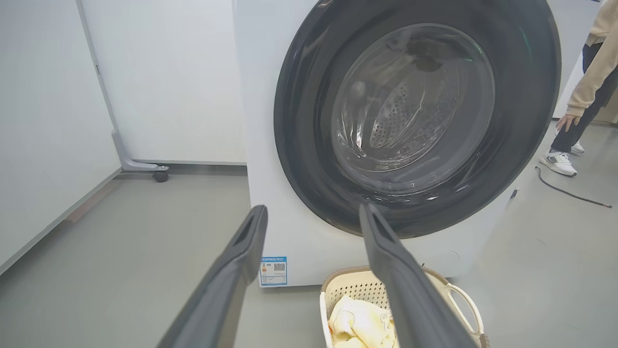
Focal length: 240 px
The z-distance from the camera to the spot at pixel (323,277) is 61.5 cm.
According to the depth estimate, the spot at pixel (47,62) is 68.4 cm from the camera.
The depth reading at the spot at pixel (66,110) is 77.3 cm.
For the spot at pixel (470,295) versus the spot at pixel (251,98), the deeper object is the spot at pixel (470,295).
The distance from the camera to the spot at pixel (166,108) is 100.4 cm.
